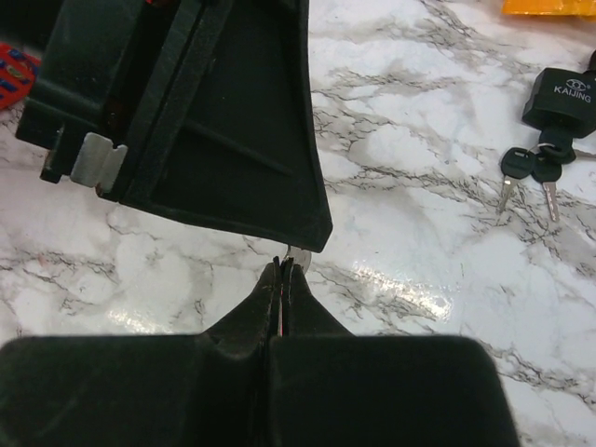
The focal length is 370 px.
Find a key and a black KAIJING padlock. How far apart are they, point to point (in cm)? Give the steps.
Key: pixel (518, 160), depth ≈ 32.7 cm
Black KAIJING padlock: pixel (562, 102), depth ≈ 31.5 cm
Difference across the image ≈ 5.8 cm
Depth difference = 32.7 − 31.5 = 1.2 cm
Distance = √(difference across the image² + depth difference²) = √(5.8² + 1.2²) = 5.9 cm
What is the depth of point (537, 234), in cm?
32.0
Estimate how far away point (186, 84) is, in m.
0.081
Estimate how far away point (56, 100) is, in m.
0.067
